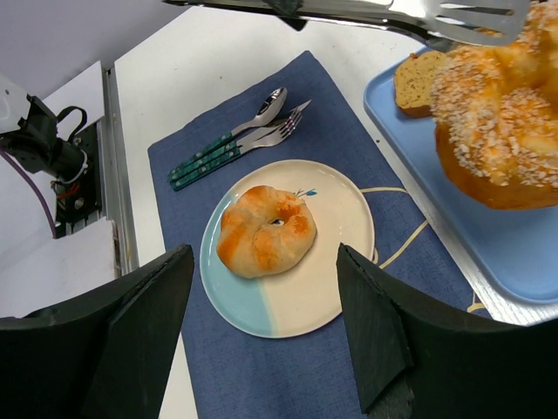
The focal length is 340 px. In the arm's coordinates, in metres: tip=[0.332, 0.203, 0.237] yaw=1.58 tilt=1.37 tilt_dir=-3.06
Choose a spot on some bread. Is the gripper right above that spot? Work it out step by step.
Bread: pixel (415, 73)
Spot straight below the gripper: (352, 326)
Gap right in the image ~ 0.102 m
Gap up in the image ~ 0.266 m
Image right, in the arm's axes = (cos(yaw), sin(yaw)) = (cos(1.58), sin(1.58)) = (-0.009, 1.000)
Image up, in the arm's axes = (-sin(yaw), cos(yaw)) = (-1.000, -0.009)
Move = gap right * image right + gap up * image up = 0.102 * (-0.009, 1.000) + 0.266 * (-1.000, -0.009) = (-0.267, 0.100) m
New position = tip + move = (0.332, 0.203) + (-0.267, 0.100) = (0.065, 0.303) m
Distance to move = sqrt((-0.267)**2 + 0.100**2) = 0.285 m
Lined up (within 0.02 m)? 0.285 >= 0.02, so no
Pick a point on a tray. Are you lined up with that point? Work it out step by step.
Tray: pixel (512, 244)
Spot straight below the gripper: (352, 326)
Gap right in the image ~ 0.150 m
Gap up in the image ~ 0.062 m
Image right, in the arm's axes = (cos(yaw), sin(yaw)) = (cos(1.58), sin(1.58)) = (-0.009, 1.000)
Image up, in the arm's axes = (-sin(yaw), cos(yaw)) = (-1.000, -0.009)
Move = gap right * image right + gap up * image up = 0.150 * (-0.009, 1.000) + 0.062 * (-1.000, -0.009) = (-0.063, 0.149) m
New position = tip + move = (0.332, 0.203) + (-0.063, 0.149) = (0.269, 0.352) m
Distance to move = sqrt((-0.063)**2 + 0.149**2) = 0.162 m
Lined up (within 0.02 m)? 0.162 >= 0.02, so no
